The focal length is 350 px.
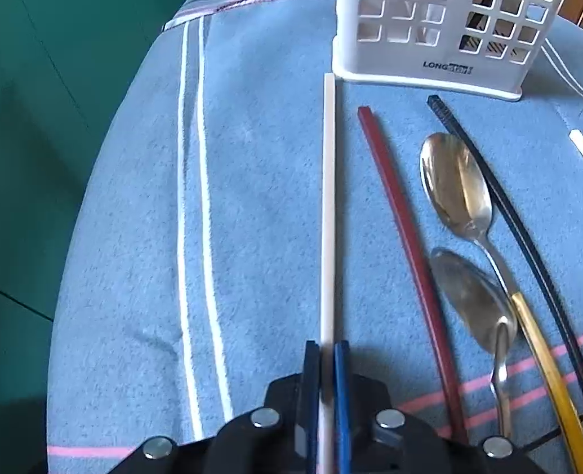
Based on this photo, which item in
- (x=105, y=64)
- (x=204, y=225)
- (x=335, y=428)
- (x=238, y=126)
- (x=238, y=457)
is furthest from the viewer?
(x=105, y=64)

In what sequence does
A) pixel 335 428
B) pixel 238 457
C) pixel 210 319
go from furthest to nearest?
pixel 210 319
pixel 335 428
pixel 238 457

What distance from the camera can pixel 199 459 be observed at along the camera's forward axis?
6.7cm

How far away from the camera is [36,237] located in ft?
1.557

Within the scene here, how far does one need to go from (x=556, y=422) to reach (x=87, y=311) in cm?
22.6

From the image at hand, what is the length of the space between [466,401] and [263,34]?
0.913ft

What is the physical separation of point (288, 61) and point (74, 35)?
0.586 metres

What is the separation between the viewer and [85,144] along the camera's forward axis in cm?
60.6

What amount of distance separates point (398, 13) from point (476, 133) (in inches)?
3.42

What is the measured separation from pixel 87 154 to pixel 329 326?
68.7cm

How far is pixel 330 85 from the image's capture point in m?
0.201

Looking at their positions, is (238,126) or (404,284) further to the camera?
(238,126)

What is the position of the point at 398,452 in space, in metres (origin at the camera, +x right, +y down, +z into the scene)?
(0.024, 0.049, 0.065)

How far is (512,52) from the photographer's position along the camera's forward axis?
16.7 centimetres

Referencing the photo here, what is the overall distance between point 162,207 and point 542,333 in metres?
0.197

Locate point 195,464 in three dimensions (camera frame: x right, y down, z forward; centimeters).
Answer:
(-2.4, 5.2, 6.6)

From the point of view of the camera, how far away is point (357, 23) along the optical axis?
0.574 feet

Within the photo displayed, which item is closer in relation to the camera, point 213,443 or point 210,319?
point 213,443

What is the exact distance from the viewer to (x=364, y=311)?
0.137m

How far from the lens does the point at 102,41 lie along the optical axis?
0.599 meters

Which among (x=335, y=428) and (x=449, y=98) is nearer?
(x=335, y=428)

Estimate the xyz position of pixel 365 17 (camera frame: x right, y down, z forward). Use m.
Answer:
(0.039, -0.129, 0.169)

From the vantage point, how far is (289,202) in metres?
0.166
